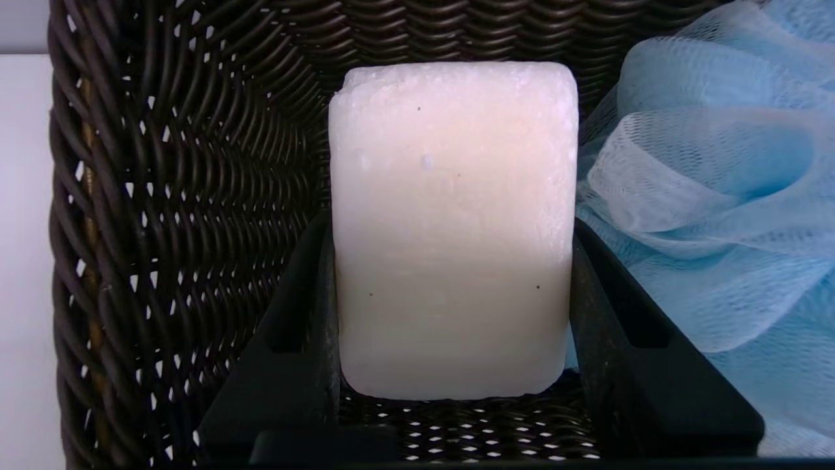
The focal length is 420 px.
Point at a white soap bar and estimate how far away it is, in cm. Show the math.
Location: (453, 229)
Edges: (453, 62), (453, 398)
Span in the image = 398 − 62 = 336 px
True span ≈ 8.8 cm
Distance = focal length × true span / span in the image = 420 × 8.8 / 336 = 11.0 cm
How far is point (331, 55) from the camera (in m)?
0.158
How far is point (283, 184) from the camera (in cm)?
17.1
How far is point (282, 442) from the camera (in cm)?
6.5
